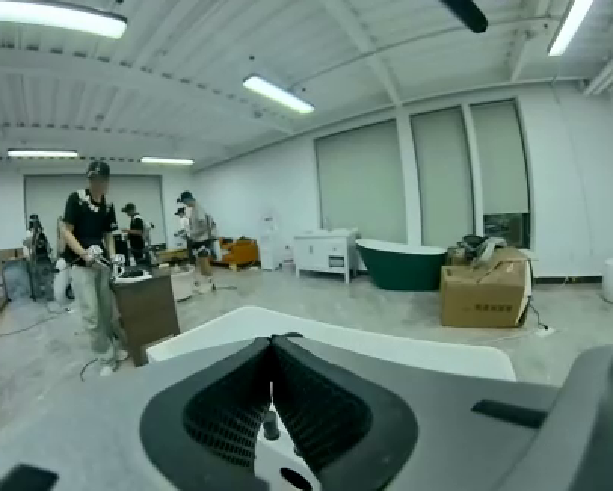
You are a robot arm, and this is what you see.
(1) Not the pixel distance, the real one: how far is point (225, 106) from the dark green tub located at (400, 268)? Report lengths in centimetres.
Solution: 314.1
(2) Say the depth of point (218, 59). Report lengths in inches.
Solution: 70.6
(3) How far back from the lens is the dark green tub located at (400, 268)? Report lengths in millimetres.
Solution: 2964
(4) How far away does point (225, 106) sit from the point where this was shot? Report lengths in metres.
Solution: 2.574
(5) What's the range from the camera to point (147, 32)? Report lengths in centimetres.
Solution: 114.4
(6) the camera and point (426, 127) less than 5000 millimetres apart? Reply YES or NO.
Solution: YES
